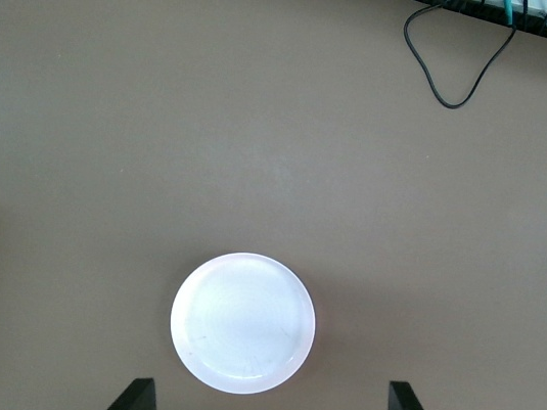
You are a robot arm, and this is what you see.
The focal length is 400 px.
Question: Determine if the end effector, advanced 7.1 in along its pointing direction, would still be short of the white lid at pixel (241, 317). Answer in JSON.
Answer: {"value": true}

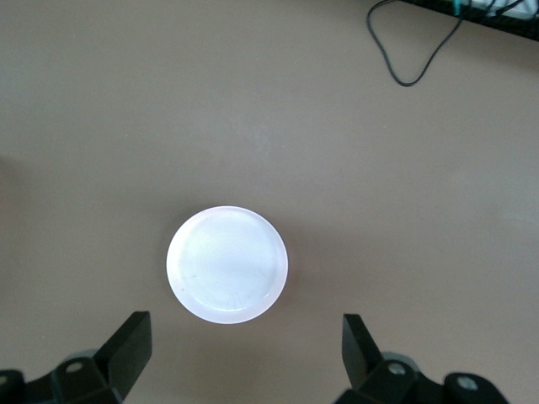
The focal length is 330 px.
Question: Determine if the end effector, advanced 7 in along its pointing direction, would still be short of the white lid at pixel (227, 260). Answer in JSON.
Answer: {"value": true}

